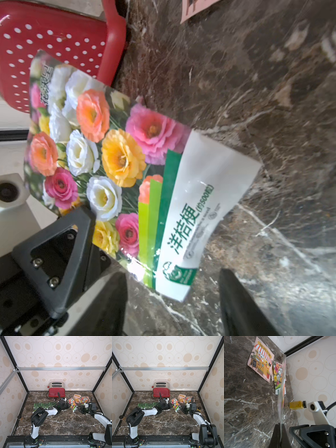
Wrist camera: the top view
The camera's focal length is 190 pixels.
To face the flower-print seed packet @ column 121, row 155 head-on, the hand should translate 1.3 inches left and 1.6 inches up.
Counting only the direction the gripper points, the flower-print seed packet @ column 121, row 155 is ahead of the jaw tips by 2.0 inches.
